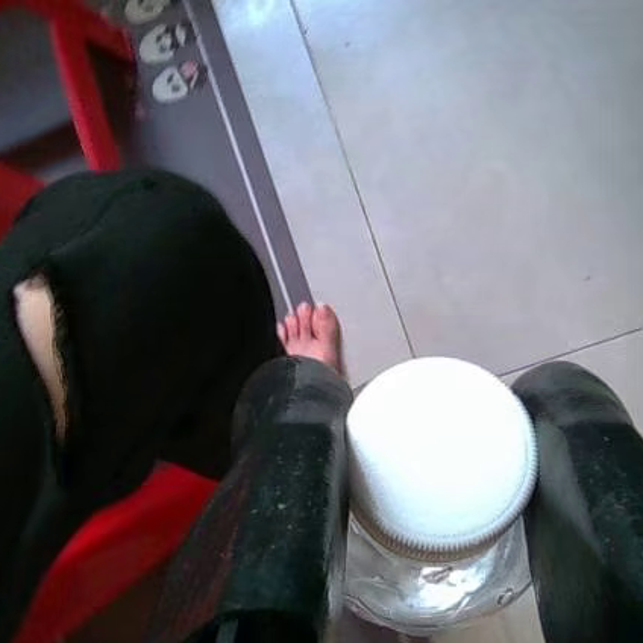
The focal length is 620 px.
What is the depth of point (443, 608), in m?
0.099
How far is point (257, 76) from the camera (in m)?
0.714
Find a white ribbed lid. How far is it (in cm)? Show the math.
Pixel: (439, 432)
Opposite edges: (436, 359), (449, 555)
Size in the image = sqrt((449 - 436)^2 + (555 - 359)^2) = 196 px
Physical size ≈ 2.7 cm
Depth = focal length * physical size / size in the image = 620 * 2.7 / 196 = 8.5 cm
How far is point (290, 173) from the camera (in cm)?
70.7
